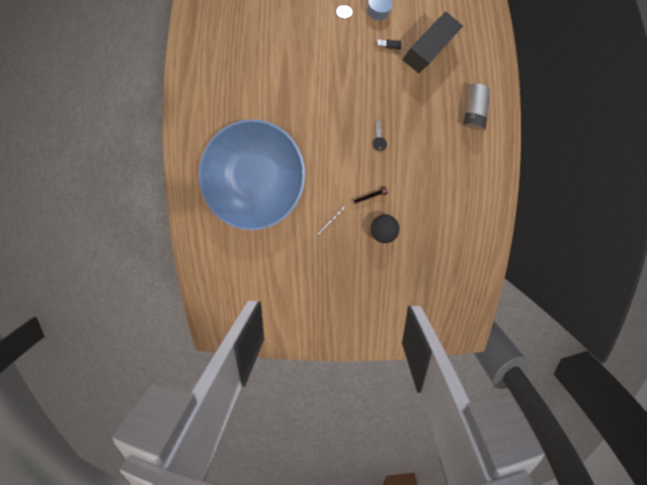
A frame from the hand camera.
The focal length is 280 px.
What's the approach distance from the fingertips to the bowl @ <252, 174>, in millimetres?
263
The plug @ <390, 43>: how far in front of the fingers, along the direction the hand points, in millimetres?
256
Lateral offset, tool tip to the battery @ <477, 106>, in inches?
7.5 to the right
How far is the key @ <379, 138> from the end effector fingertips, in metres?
0.294
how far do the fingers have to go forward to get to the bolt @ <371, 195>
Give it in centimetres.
26.2
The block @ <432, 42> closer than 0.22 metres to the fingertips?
no
